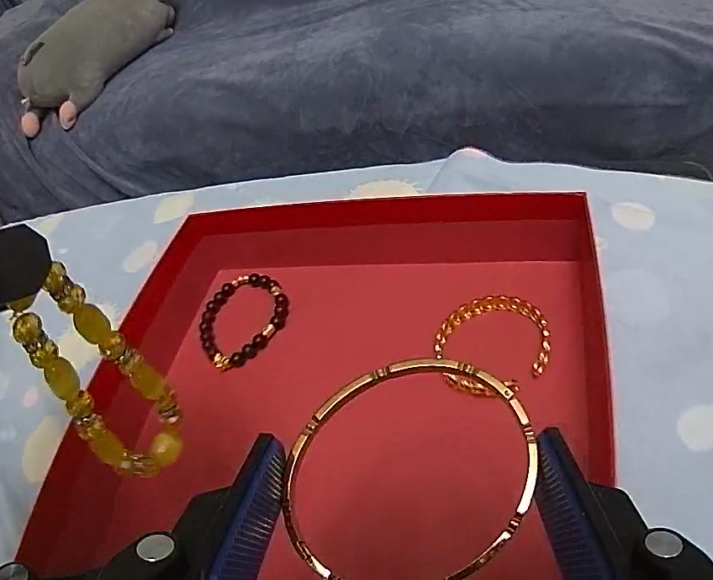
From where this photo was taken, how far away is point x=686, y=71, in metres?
Approximately 0.59 metres.

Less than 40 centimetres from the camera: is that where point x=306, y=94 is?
no

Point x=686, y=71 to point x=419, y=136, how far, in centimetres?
About 42 centimetres.

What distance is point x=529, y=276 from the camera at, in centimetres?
Point x=529, y=276 sits about 28 centimetres away.

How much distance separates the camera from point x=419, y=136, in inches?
Maybe 30 inches.

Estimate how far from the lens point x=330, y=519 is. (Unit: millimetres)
I'd say 212 millimetres.

